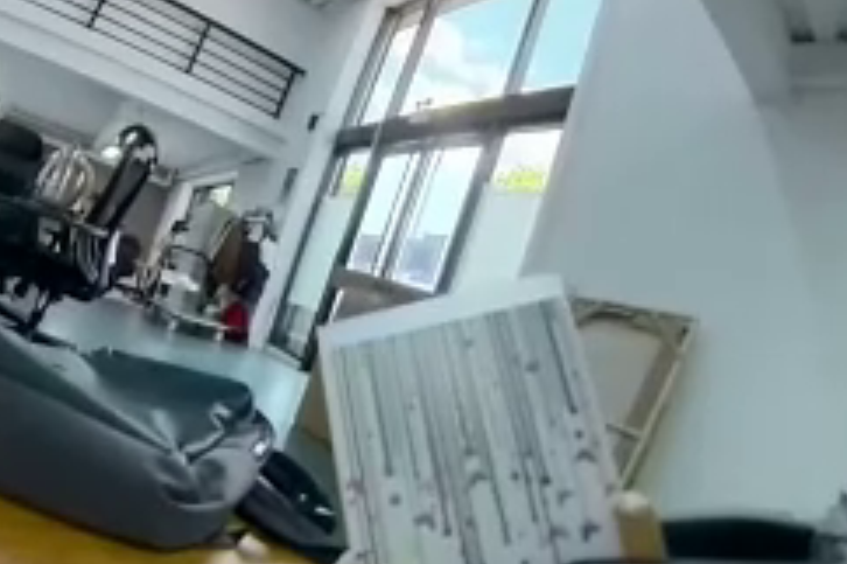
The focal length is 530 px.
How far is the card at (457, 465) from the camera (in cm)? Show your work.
Actual span ~ 8.5 cm
Edge pixels: (340, 495), (605, 429)
Apparent span = sqrt((605 - 340)**2 + (495 - 429)**2) = 273 px
Distance = focal length * actual span / apparent span = 530 * 8.5 / 273 = 16.5 cm
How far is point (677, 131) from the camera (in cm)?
238.3
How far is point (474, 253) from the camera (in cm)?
367.9
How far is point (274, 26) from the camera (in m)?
5.359
